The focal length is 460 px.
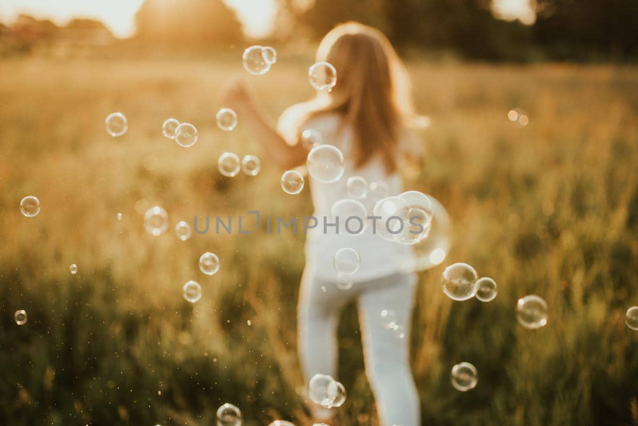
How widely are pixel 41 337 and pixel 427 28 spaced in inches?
1538

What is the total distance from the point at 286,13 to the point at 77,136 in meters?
39.4

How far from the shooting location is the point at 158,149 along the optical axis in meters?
6.50

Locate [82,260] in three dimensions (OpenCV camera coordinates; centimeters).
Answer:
(-167, 33, 320)

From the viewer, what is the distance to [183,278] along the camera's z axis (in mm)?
3168

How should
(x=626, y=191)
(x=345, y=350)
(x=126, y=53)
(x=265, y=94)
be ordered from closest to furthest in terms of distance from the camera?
(x=345, y=350)
(x=626, y=191)
(x=265, y=94)
(x=126, y=53)

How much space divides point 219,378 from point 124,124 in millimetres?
1774

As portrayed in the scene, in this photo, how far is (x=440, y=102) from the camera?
9.95 m

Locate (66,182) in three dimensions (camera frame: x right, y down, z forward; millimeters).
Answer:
(-2615, -312, 4720)

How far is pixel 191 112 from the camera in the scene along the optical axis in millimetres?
8643

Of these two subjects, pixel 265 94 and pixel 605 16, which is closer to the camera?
pixel 265 94

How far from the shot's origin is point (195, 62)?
17815mm

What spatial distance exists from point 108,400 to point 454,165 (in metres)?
4.82

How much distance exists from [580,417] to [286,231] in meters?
2.60

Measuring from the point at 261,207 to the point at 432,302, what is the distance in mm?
2308

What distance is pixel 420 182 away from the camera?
530 centimetres

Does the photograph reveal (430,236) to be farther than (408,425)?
Yes

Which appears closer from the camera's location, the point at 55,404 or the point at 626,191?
the point at 55,404

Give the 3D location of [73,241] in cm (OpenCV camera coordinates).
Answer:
(-187, 22, 347)

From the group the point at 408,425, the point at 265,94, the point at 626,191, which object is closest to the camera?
the point at 408,425

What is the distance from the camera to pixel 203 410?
239 centimetres

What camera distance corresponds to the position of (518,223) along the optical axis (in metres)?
4.20

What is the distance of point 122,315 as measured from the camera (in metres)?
2.83
